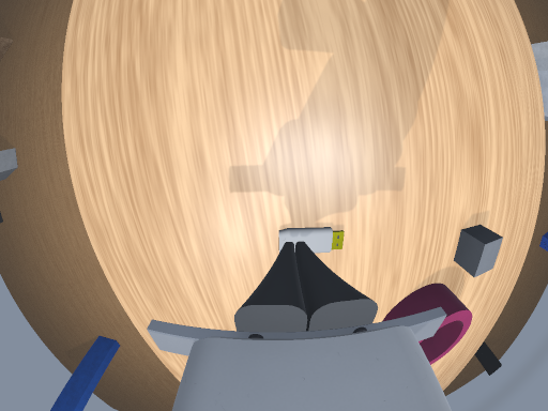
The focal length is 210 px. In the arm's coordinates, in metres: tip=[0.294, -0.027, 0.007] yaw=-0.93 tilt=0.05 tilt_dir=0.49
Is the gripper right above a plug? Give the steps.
Plug: at (314, 238)
Going straight down, the gripper lands at: (291, 237)
Error right in the picture ≈ 0.016 m
Error up in the picture ≈ -0.001 m
Picture right, in the arm's axes = (cos(yaw), sin(yaw)) = (cos(-0.93), sin(-0.93)) = (0.598, -0.802)
Picture up, in the arm's axes = (-sin(yaw), cos(yaw)) = (0.802, 0.598)
Move = error right × picture right + error up × picture up = 0.016 × (0.598, -0.802) + (-0.001) × (0.802, 0.598) = (0.009, -0.013) m
Goal = tip + move = (0.294, -0.027) + (0.009, -0.013) = (0.303, -0.040) m
Length of the move = √(0.009² + (-0.013)²) = 0.016 m
Lined up (within 0.02 m)? 0.016 < 0.02, so yes
